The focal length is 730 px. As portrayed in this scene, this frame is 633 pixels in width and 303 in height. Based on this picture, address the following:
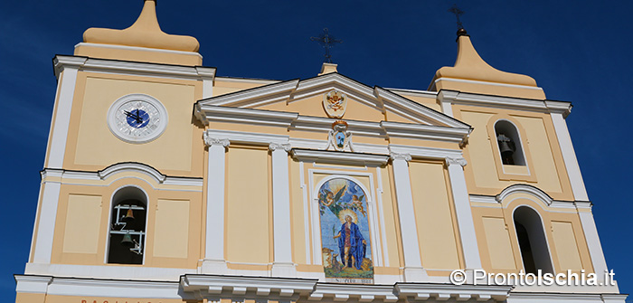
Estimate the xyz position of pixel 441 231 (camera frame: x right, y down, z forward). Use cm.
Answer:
(291, 187, 1691)

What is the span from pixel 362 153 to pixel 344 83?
2.10 meters

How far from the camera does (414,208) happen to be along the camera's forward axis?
16984 millimetres

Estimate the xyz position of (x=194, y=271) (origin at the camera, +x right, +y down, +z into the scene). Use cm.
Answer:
(-251, 248, 1499)

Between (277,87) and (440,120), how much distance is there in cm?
425

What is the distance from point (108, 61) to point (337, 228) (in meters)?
6.72

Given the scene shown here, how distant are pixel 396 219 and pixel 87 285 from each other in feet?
22.7

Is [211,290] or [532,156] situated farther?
[532,156]

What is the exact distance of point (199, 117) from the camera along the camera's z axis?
55.7 ft

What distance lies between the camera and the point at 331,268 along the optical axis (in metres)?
15.8

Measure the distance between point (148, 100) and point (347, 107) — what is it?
4886 millimetres

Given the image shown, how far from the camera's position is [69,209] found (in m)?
15.2

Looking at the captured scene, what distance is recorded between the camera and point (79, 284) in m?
14.2

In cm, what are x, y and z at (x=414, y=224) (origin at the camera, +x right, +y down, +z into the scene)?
(225, 168, 1667)

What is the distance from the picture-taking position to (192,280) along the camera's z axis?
14.3 metres

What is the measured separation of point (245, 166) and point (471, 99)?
668cm

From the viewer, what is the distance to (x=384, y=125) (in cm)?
1778

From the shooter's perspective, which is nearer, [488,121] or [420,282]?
[420,282]

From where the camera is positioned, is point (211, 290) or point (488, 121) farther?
point (488, 121)

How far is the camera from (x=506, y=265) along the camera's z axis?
17.0m

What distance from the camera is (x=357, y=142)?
17703mm
